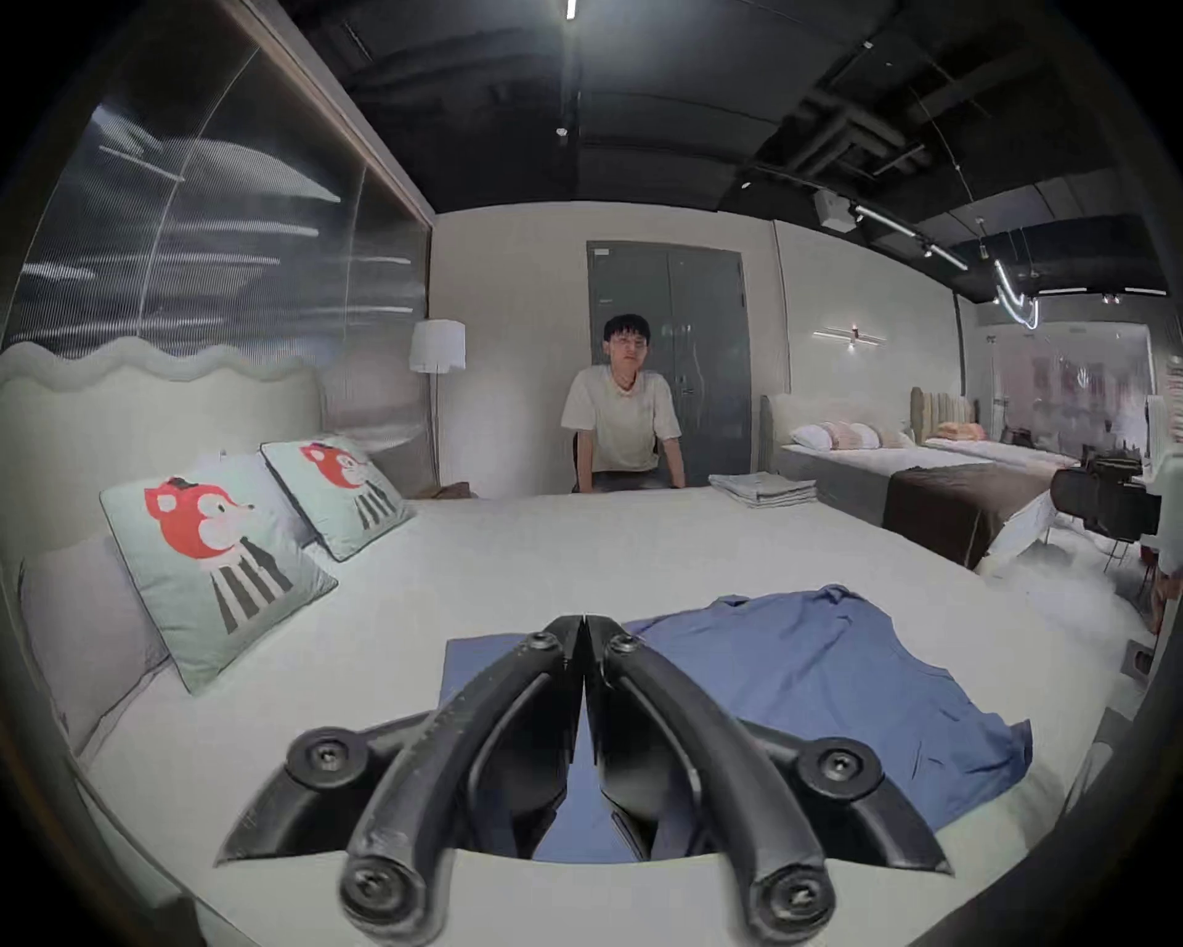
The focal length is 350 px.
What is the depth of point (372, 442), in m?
1.785
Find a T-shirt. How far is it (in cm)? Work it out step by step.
Pixel: (621, 422)
Opposite edges: (562, 418), (675, 417)
Size in pixels = sqrt((675 - 562)^2 + (418 - 417)^2) = 113 px
Physical size ≈ 49.2 cm
Distance from the camera = focal length * physical size / size in pixels = 350 * 49.2 / 113 = 152.4 cm
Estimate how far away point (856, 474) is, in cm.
179.3
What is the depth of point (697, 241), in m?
2.634
